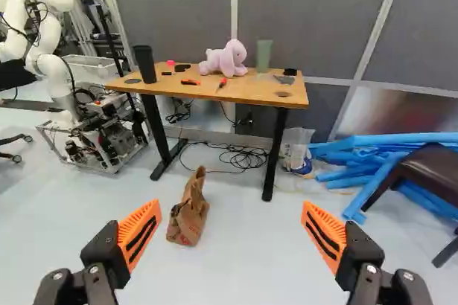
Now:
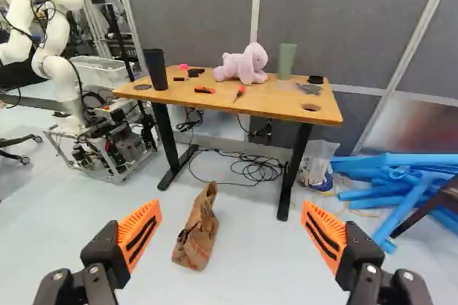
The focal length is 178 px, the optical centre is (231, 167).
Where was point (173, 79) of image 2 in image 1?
[162, 73]
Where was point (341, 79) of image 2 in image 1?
[313, 72]
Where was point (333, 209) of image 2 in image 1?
[313, 190]
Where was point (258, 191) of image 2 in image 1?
[244, 177]
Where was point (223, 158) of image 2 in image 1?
[212, 149]
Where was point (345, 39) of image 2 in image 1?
[314, 36]
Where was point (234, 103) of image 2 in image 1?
[218, 93]
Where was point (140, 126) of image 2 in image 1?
[131, 122]
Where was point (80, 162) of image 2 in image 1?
[73, 157]
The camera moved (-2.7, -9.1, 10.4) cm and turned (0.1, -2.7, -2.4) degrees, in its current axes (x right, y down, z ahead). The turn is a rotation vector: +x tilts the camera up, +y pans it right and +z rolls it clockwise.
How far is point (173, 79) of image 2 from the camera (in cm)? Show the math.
Match in image 1: (162, 73)
Lens distortion: small
With the camera's turn undone = (162, 73) rotated by (-0.1, 2.7, 2.4) degrees = (175, 72)
Shift in y = 72 - 79 = -7 px, too small to triangulate
Estimated depth: about 99.1 cm
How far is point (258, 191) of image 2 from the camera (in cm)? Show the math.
Match in image 1: (244, 177)
Lens distortion: small
With the camera's turn undone = (244, 177) rotated by (-0.1, 2.7, 2.4) degrees = (252, 178)
Shift in y = 178 - 191 = -13 px
Pixels from centre = 178 - 167 = 11 px
Depth = (focal length * move down - pixels from centre * move ahead) / shift = (178 * (-9.1) - 11 * 10.4) / (-13) = (-1619.8 - 114.4) / (-13) = -1734.2 / (-13) = 133.4 cm
